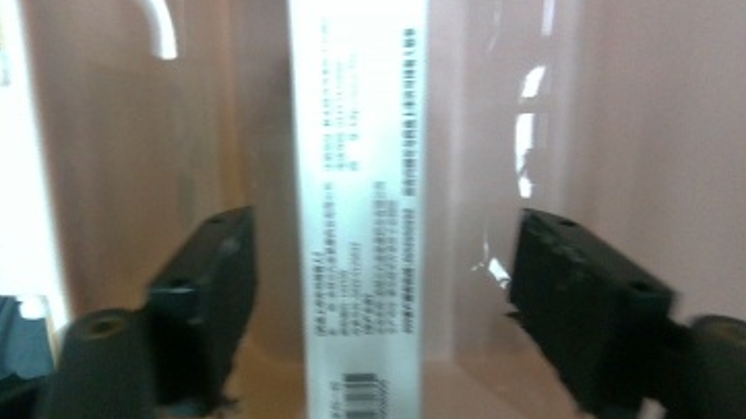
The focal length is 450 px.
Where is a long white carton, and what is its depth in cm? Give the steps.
Position in the image: (358, 211)
Edge pixels: (300, 220), (420, 220)
Span in pixels = 420 - 300 = 120 px
Physical span ≈ 2.6 cm
Distance from the camera = focal length × physical span / span in pixels = 450 × 2.6 / 120 = 9.8 cm
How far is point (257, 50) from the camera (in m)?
0.173
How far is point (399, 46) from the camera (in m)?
0.091
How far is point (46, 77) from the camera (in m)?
0.066
